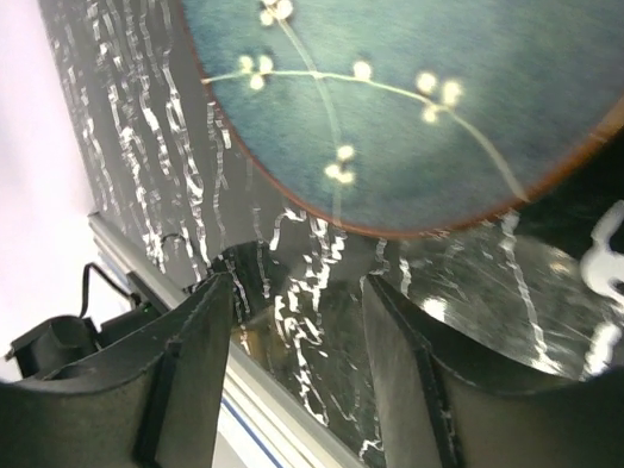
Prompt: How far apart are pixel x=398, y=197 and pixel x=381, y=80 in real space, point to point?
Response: ~41 millimetres.

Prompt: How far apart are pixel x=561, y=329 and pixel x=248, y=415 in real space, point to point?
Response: ~339 millimetres.

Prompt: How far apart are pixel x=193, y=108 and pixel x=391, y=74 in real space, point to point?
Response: ~188 millimetres.

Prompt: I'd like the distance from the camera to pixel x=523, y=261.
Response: ~150 millimetres.

